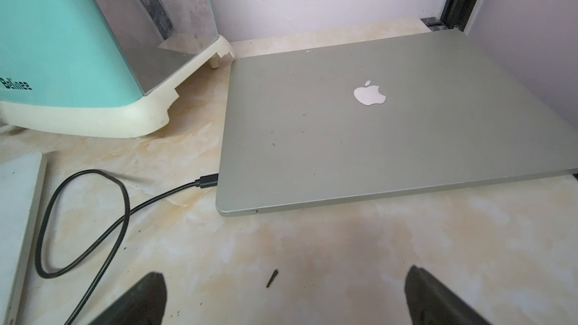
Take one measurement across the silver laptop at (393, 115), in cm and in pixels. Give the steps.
Real size ≈ 33.4 cm
Opposite edges: (223, 137), (536, 98)
Size in the image = √((536 - 223)² + (137 - 98)²) = 315 px
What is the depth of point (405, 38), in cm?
36.5
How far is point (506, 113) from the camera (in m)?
0.250
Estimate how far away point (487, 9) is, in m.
0.354
